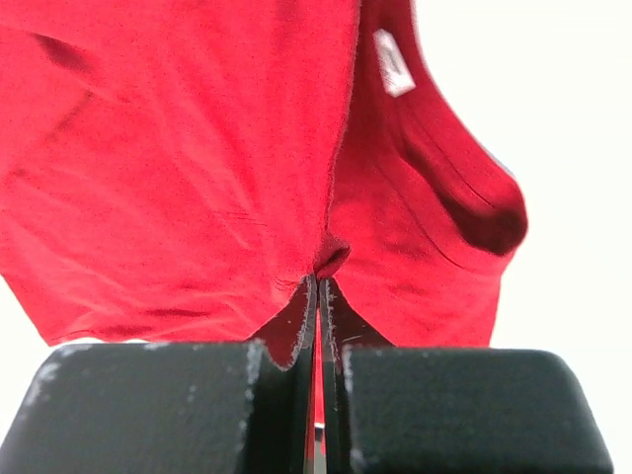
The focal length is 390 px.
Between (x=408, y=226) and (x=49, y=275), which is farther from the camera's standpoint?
(x=49, y=275)

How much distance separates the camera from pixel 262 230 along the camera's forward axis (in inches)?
11.03

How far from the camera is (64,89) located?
0.888 ft

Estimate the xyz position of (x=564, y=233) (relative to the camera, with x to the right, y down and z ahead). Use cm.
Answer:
(14.3, -0.5, 22.1)

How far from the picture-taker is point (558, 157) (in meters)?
0.198

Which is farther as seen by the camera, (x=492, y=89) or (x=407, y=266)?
(x=407, y=266)

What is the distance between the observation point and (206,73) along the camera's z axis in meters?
0.220

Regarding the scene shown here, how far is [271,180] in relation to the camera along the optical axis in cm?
24.2

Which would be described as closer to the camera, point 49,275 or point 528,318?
point 528,318

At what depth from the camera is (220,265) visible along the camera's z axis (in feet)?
1.091

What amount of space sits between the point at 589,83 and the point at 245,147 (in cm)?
18.4

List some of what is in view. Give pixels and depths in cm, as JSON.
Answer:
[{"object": "white neck label", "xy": [393, 62], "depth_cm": 17.7}]

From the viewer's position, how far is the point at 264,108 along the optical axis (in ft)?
0.718

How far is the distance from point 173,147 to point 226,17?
0.321 ft

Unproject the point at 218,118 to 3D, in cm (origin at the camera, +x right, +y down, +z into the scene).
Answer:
(-6.2, -7.6, 23.5)

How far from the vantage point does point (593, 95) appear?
0.178 metres

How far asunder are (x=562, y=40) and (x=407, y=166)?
88mm

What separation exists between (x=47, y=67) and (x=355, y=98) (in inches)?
8.83
